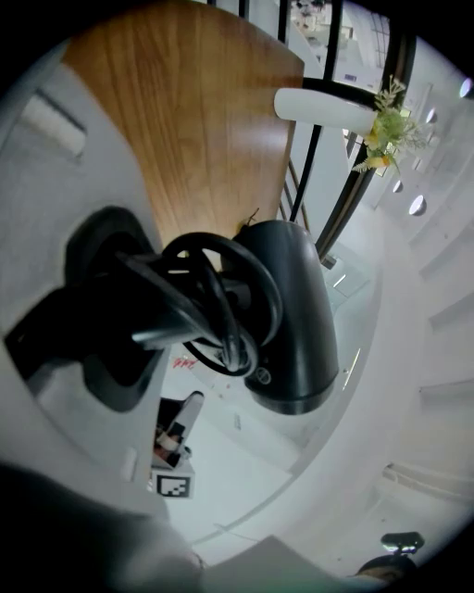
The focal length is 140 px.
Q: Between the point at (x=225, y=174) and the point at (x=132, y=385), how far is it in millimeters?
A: 439 mm
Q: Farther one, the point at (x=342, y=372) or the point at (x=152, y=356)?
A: The point at (x=342, y=372)
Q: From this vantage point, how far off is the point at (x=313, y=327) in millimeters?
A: 83 mm
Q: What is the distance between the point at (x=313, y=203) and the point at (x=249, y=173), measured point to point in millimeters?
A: 2038 mm
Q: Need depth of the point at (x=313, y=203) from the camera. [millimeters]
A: 1678 mm
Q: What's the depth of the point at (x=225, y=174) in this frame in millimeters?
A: 287 mm
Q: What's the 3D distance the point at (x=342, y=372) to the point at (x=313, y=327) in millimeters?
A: 4310 mm
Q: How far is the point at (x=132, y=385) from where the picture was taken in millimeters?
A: 51 mm
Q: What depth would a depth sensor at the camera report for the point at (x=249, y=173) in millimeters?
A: 338 mm
